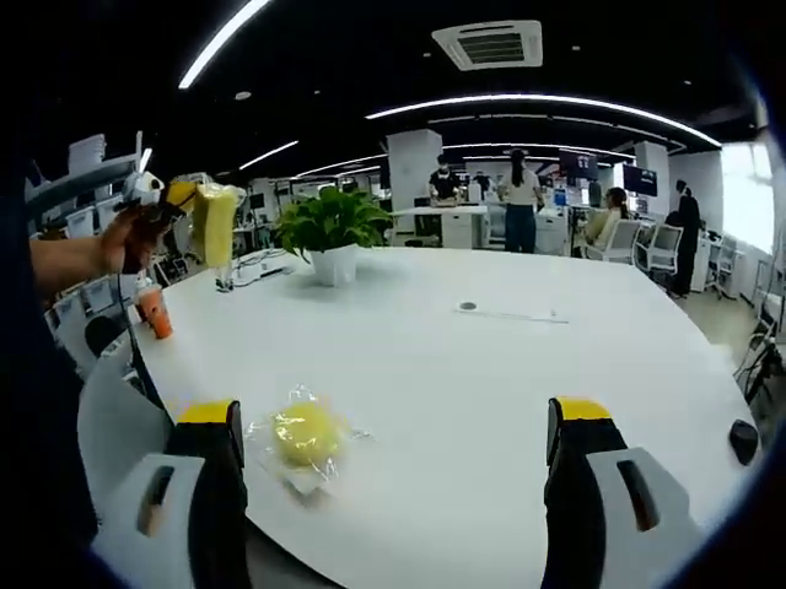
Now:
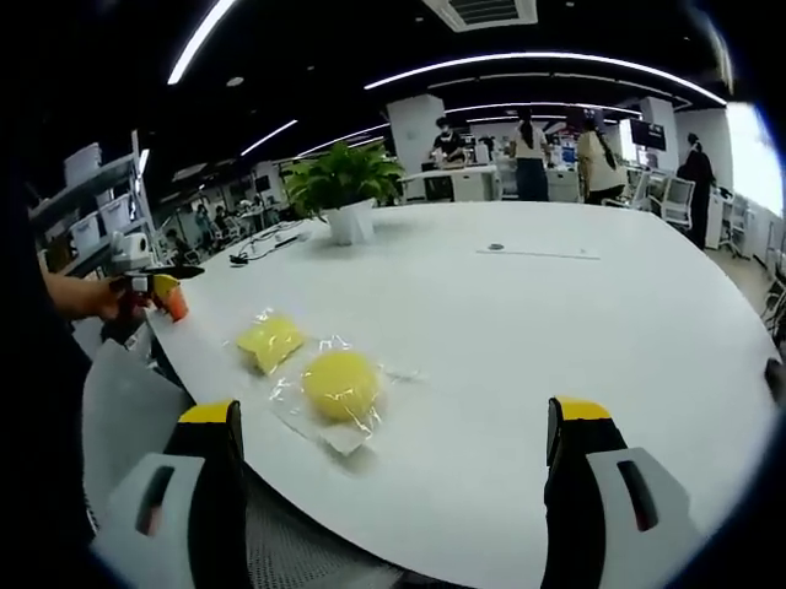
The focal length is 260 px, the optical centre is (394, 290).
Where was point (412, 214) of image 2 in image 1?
[395, 259]
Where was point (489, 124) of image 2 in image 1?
[485, 162]
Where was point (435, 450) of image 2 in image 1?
[379, 500]
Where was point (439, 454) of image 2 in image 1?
[382, 503]
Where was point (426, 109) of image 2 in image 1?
[425, 144]
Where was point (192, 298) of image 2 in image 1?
[176, 321]
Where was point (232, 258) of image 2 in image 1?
[218, 282]
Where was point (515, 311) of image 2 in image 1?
[473, 377]
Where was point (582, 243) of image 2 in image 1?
[556, 303]
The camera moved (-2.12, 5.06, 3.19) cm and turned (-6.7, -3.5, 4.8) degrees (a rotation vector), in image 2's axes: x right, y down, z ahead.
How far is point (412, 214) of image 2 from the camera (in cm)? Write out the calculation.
In image 1: (395, 259)
Lens distortion: small
With the camera's turn undone = (395, 259) rotated by (6.7, 3.5, -4.8) degrees = (407, 227)
Parallax in y = 227 - 214 = 13 px
Pixels from centre = 227 - 290 = -63 px
Depth = (focal length · move down - pixels from centre · move ahead) / parallax = (260 · 5.06 - (-63) · 3.19) / 13 = (1315.6 - (-200.97)) / 13 = 1516.57 / 13 = 116.7 cm
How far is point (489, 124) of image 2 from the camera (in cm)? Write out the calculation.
In image 1: (485, 162)
Lens distortion: too large to triangulate
Depth ≈ 495.9 cm
